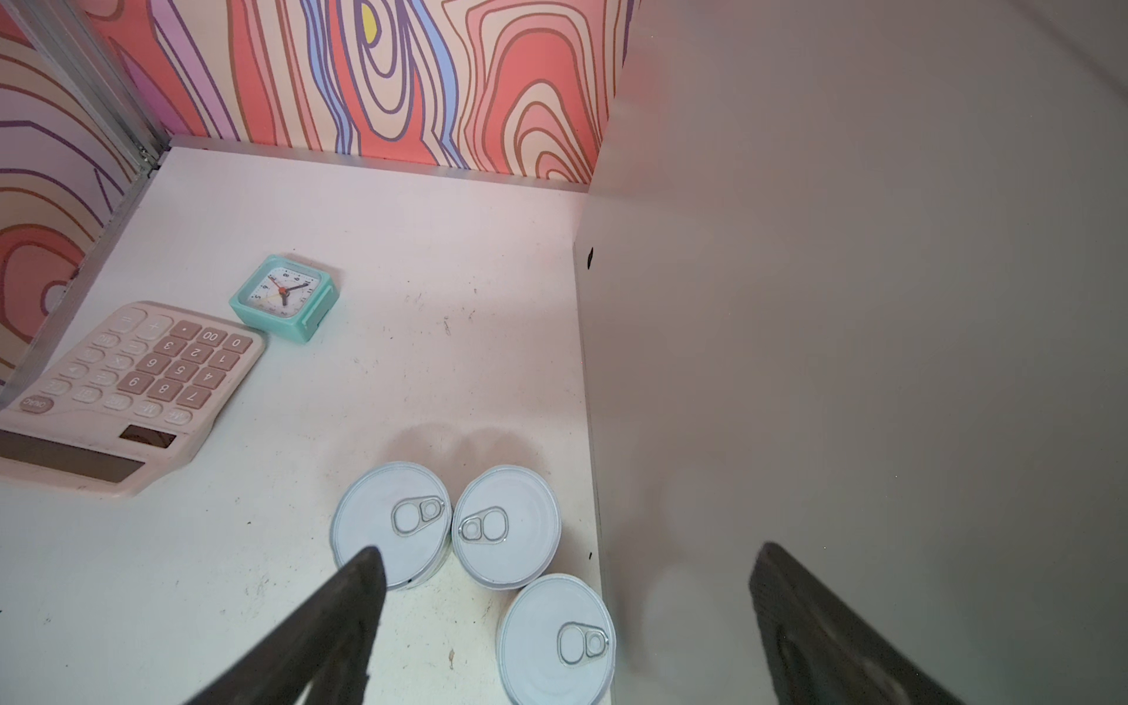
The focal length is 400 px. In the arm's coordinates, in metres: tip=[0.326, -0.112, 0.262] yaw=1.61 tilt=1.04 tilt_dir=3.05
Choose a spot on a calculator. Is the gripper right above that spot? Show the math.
Calculator: at (115, 417)
Going straight down, the gripper lands at: (494, 601)
Offset right in the picture ~ -0.287 m
Offset up in the picture ~ 0.108 m
Picture right, in the arm's axes = (cos(yaw), sin(yaw)) = (cos(1.61), sin(1.61)) = (-0.039, 0.999)
Picture up, in the arm's axes = (-sin(yaw), cos(yaw)) = (-0.999, -0.039)
Move = offset right * picture right + offset up * picture up = -0.287 * (-0.039, 0.999) + 0.108 * (-0.999, -0.039) = (-0.097, -0.291) m
Goal = tip + move = (0.326, -0.112) + (-0.097, -0.291) = (0.229, -0.403) m
Distance to move = sqrt((-0.097)**2 + (-0.291)**2) = 0.307 m
Lined up (within 0.02 m)? 0.307 >= 0.02, so no
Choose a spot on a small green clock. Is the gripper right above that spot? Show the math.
Small green clock: at (284, 302)
Going straight down, the gripper lands at: (494, 601)
Offset right in the picture ~ -0.209 m
Offset up in the picture ~ 0.215 m
Picture right, in the arm's axes = (cos(yaw), sin(yaw)) = (cos(1.61), sin(1.61)) = (-0.039, 0.999)
Picture up, in the arm's axes = (-sin(yaw), cos(yaw)) = (-0.999, -0.039)
Move = offset right * picture right + offset up * picture up = -0.209 * (-0.039, 0.999) + 0.215 * (-0.999, -0.039) = (-0.207, -0.217) m
Goal = tip + move = (0.326, -0.112) + (-0.207, -0.217) = (0.119, -0.329) m
Distance to move = sqrt((-0.207)**2 + (-0.217)**2) = 0.300 m
Lined up (within 0.02 m)? 0.300 >= 0.02, so no
